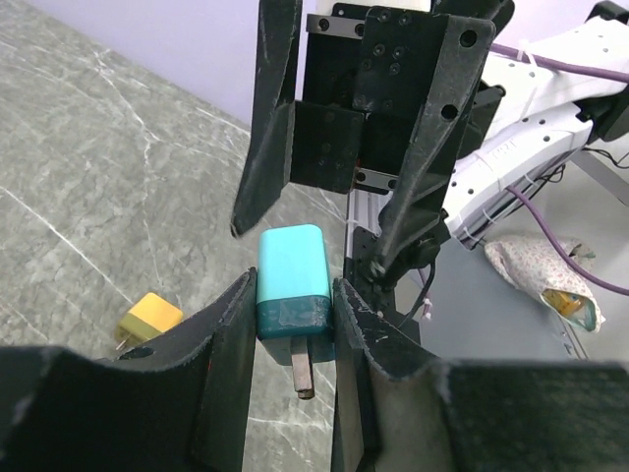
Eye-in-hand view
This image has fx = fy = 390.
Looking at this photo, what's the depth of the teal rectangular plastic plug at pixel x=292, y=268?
0.139 m
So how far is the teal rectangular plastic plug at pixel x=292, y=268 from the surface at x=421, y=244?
0.363 m
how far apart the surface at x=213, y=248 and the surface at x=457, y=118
0.352 m
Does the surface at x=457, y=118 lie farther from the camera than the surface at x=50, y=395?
yes
